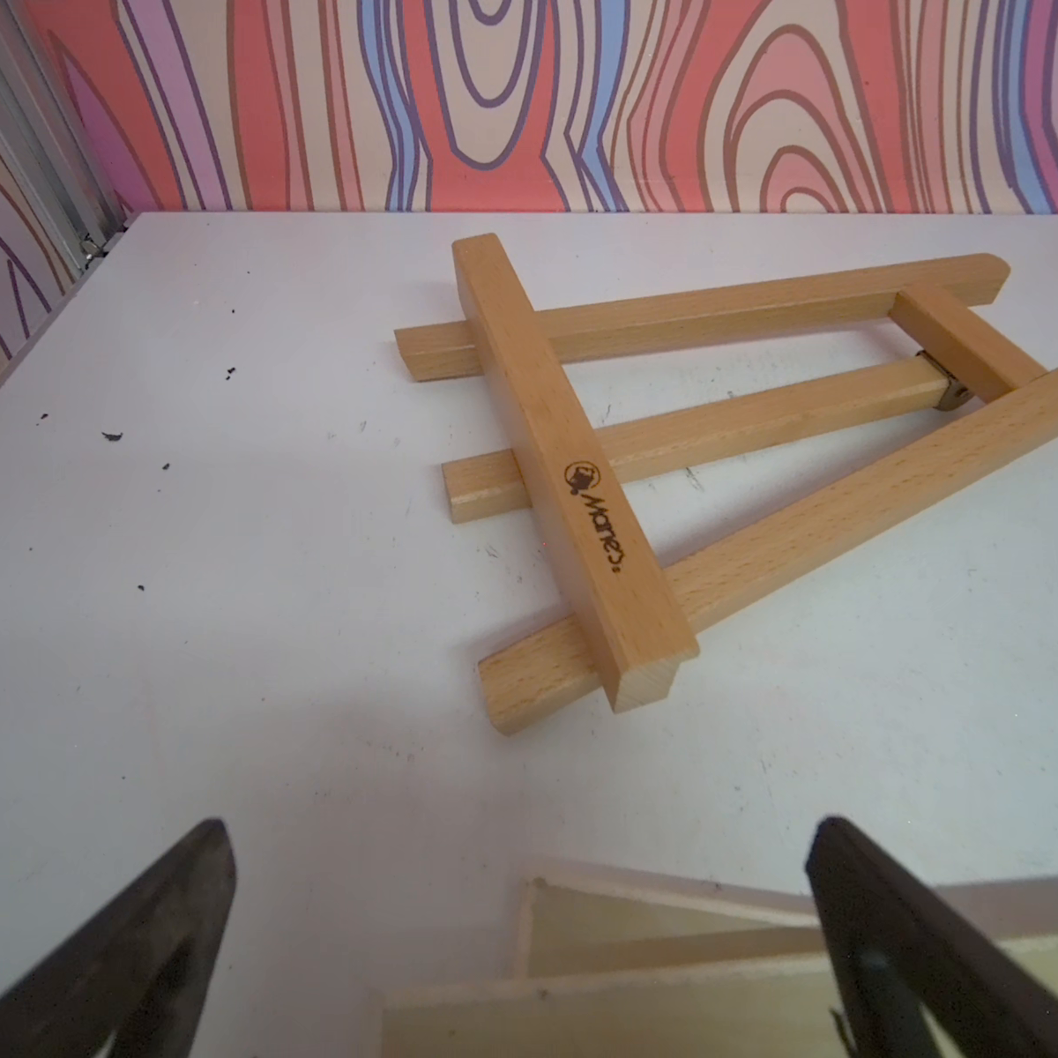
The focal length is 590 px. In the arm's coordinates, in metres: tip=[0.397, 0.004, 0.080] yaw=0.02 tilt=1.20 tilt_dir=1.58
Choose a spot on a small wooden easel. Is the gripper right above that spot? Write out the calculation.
Small wooden easel: at (620, 644)
Going straight down, the gripper lands at: (517, 934)
Error right in the picture ≈ 0.024 m
Error up in the picture ≈ 0.048 m
Picture right, in the arm's axes = (cos(yaw), sin(yaw)) = (cos(0.02), sin(0.02)) = (1.000, 0.020)
Picture up, in the arm's axes = (-sin(yaw), cos(yaw)) = (-0.020, 1.000)
Move = error right × picture right + error up × picture up = 0.024 × (1.000, 0.020) + 0.048 × (-0.020, 1.000) = (0.023, 0.048) m
New position = tip + move = (0.397, 0.004) + (0.023, 0.048) = (0.420, 0.052) m
Length of the move = √(0.023² + 0.048²) = 0.053 m
Lined up (within 0.02 m)? 0.053 ≥ 0.02, so no
